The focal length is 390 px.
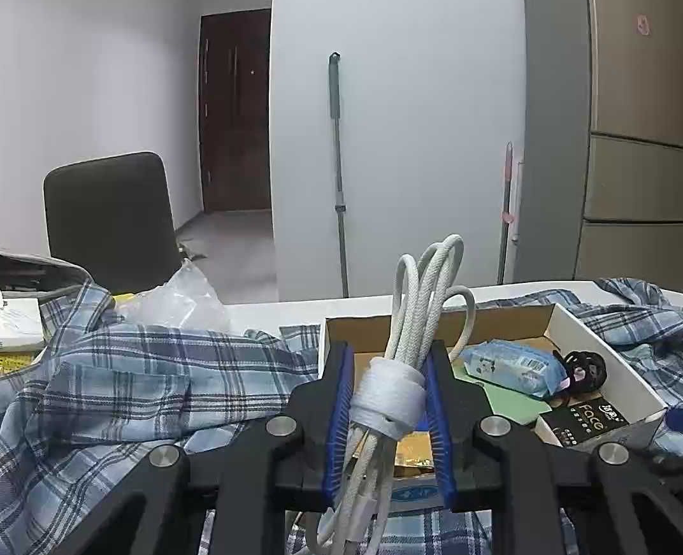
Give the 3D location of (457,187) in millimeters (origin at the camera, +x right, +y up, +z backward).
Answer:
(429, 337, -1392)

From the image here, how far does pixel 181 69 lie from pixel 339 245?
294.2cm

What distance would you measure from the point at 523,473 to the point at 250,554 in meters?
0.050

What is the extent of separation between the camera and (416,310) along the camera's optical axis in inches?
4.55

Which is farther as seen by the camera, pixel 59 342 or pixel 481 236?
pixel 481 236

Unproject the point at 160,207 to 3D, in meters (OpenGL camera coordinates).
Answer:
(-0.491, 0.179, -0.966)

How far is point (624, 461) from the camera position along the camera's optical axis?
0.057 m

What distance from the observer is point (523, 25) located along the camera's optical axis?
114.5 cm

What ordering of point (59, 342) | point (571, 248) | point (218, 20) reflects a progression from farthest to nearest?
point (218, 20) > point (571, 248) > point (59, 342)

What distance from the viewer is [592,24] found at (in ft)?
2.402

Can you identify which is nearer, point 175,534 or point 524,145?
point 175,534

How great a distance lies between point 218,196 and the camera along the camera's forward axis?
405.5 centimetres

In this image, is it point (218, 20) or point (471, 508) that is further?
point (218, 20)

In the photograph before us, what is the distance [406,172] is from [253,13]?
323.9 centimetres

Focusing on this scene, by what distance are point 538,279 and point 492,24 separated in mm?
978

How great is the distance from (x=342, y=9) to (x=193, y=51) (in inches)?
118.77

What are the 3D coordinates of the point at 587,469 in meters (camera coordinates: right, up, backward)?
(0.050, -0.042, -0.063)

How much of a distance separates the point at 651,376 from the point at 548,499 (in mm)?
343

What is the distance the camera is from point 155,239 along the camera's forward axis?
3.227 ft

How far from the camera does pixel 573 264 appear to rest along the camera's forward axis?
3.389ft

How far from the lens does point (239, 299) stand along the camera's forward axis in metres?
2.226

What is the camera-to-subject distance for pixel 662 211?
91.2 centimetres

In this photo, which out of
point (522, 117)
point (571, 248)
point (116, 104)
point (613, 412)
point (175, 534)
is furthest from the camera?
point (116, 104)
